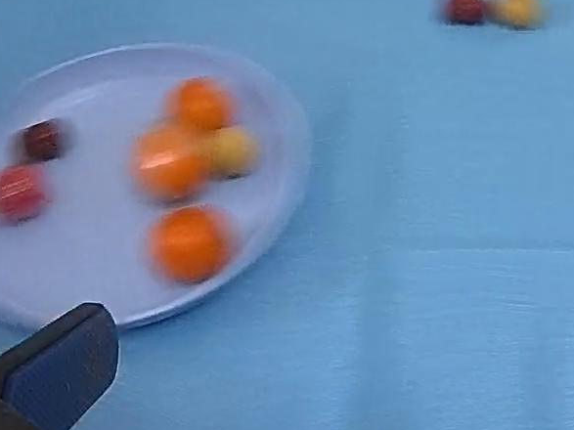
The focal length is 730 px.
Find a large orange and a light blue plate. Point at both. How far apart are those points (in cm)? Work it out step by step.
Large orange: at (191, 239), depth ≈ 32.4 cm
Light blue plate: at (81, 253), depth ≈ 35.0 cm
Offset across the image ≈ 6.5 cm
Depth offset = 35.0 - 32.4 = 2.6 cm
Straight-line distance = √(offset across the image² + depth offset²) = √(6.5² + 2.6²) = 7.0 cm
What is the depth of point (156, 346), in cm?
31.5
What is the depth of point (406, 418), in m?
0.288
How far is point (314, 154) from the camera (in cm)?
40.0
